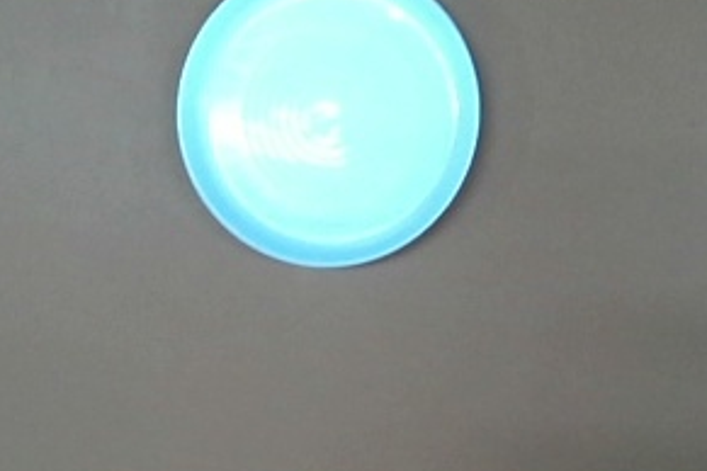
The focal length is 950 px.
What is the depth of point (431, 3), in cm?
56.2
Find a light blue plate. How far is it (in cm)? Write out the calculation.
Pixel: (329, 81)
Endpoints: (178, 111), (477, 111)
Size in pixels = 477 - 178 = 299 px
True size ≈ 18.3 cm
Depth = focal length · true size / size in pixels = 950 · 18.3 / 299 = 58.1 cm
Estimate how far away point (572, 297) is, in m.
0.590
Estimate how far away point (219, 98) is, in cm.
58.5
